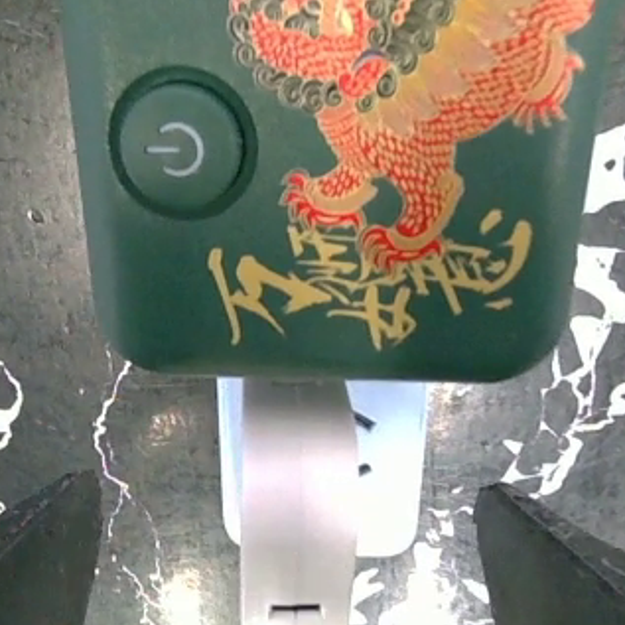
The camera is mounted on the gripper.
If this image were rotated a full 360 degrees, on which side of the dark green plug block located at 336,115 would the round power button located at 178,144 be, left or right?
Left.
If a strip of tape covers one side edge of the picture far enough to hide the round power button located at 178,144 but not the dark green plug block located at 336,115, which edge is it on: right or left?
Left.
